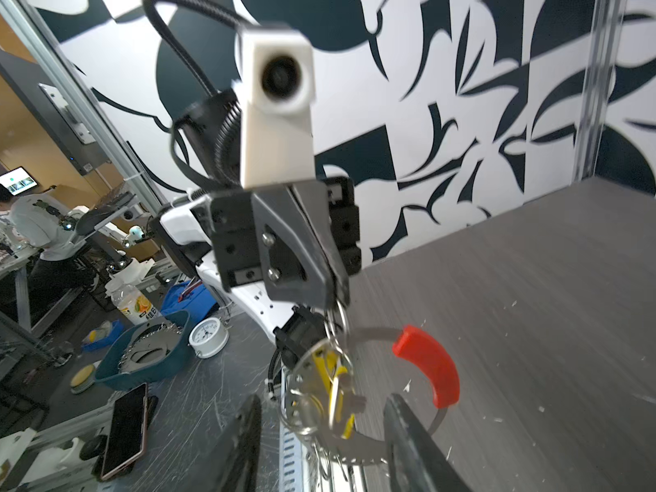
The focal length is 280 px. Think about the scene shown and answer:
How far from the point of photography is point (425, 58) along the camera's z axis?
58.1 cm

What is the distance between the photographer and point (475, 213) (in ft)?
2.57

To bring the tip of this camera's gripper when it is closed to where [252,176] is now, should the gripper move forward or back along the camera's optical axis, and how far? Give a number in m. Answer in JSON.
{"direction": "forward", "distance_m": 0.068}

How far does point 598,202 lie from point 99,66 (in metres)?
1.06

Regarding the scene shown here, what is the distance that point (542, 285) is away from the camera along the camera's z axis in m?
0.52

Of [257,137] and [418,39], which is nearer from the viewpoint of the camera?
[257,137]

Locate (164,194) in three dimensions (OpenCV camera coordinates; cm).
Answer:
(-38.5, -11.2, 64.3)

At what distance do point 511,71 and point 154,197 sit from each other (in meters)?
0.84

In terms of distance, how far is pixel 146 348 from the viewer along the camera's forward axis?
2.331ft

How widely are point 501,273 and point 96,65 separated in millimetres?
873

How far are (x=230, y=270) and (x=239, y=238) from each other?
23 millimetres

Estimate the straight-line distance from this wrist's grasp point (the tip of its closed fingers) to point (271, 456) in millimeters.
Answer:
453

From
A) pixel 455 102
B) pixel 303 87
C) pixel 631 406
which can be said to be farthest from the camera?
pixel 455 102

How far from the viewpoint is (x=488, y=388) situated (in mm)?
419

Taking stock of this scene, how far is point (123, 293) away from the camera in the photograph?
74.4 cm

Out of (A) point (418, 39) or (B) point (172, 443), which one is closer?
(B) point (172, 443)

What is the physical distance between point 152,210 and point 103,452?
47.5cm

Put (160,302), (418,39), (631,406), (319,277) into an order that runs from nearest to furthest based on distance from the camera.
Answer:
1. (319,277)
2. (631,406)
3. (418,39)
4. (160,302)

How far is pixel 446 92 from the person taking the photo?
61.9 centimetres

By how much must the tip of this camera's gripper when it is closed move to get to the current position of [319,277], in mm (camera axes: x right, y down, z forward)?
(-1, -38, 26)

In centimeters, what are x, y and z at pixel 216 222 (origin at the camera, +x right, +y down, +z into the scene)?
(-6.6, -1.3, 16.2)

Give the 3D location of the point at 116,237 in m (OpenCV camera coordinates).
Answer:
(-0.827, -0.031, 1.063)

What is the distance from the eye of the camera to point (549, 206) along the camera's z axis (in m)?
0.67

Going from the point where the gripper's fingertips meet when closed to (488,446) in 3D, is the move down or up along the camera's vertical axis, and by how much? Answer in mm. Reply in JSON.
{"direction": "down", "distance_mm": 198}

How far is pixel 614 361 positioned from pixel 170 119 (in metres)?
0.85

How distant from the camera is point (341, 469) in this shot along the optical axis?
0.40m
